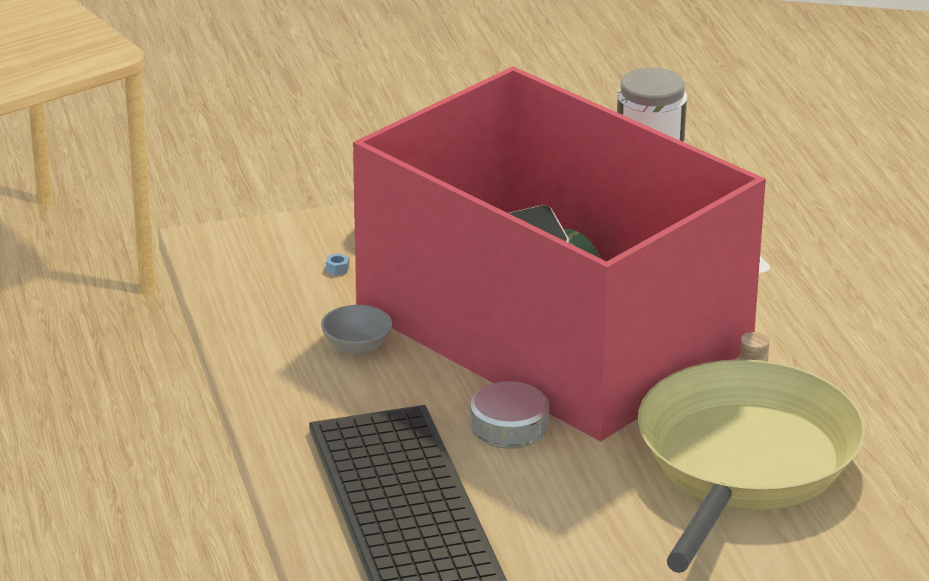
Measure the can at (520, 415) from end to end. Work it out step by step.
Physical size: about 8.4 cm
Edge pixels: (470, 415), (549, 415)
Apparent size = 549 - 470 = 79 px
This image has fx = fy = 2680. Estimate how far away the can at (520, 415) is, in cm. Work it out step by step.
Distance from the camera = focal length * physical size / apparent size = 2680 * 8.4 / 79 = 285.0 cm
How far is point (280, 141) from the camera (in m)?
5.154
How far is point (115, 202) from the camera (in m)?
4.956
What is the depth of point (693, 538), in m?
2.629
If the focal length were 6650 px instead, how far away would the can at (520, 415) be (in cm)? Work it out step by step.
Distance from the camera = focal length * physical size / apparent size = 6650 * 8.4 / 79 = 707.1 cm
